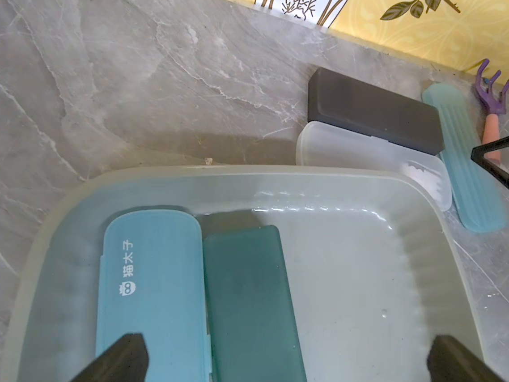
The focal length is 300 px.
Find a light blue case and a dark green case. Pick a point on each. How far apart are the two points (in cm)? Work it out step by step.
Light blue case: at (147, 317), depth ≈ 22.1 cm
Dark green case: at (254, 339), depth ≈ 24.0 cm
Gap across the image ≈ 8.1 cm
Depth gap = 24.0 - 22.1 = 1.9 cm
Distance = √(gap across the image² + depth gap²) = √(8.1² + 1.9²) = 8.3 cm
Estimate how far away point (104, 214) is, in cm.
22.3
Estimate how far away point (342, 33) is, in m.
0.48
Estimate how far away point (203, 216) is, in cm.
28.1
